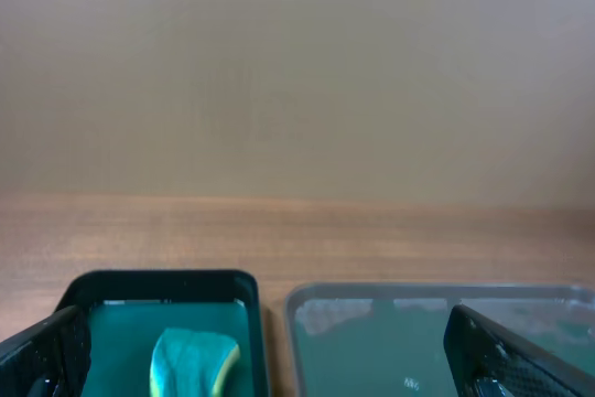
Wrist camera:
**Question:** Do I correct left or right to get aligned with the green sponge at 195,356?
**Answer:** Left

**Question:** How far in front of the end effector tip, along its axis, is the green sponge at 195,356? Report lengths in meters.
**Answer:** 0.134 meters

